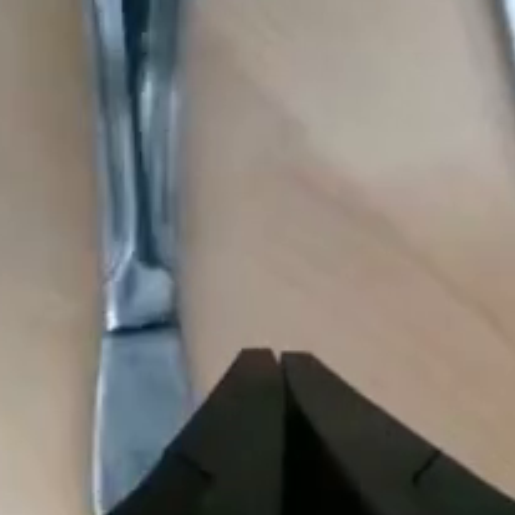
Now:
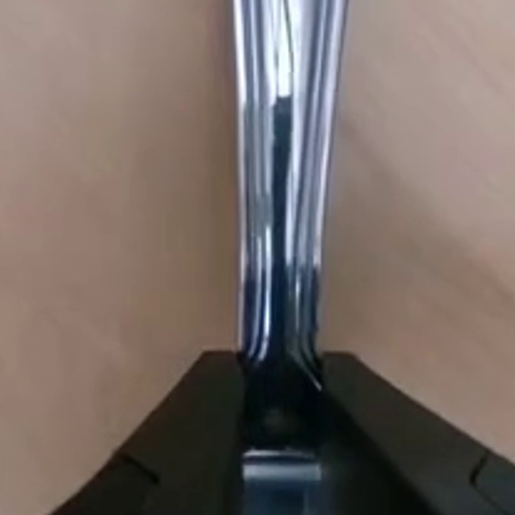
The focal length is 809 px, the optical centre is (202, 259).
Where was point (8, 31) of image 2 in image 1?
out of view
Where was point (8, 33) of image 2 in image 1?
out of view
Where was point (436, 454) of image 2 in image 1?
on the gripper
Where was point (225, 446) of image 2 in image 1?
on the gripper
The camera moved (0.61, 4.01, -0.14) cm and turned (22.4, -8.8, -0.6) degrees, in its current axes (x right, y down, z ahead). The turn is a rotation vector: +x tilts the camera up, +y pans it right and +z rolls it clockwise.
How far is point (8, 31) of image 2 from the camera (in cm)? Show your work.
Same point in image 1: out of view, so can't triangulate
Depth ≈ 11.3 cm
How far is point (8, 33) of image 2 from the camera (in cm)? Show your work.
Same point in image 1: out of view, so can't triangulate
Depth ≈ 11.3 cm
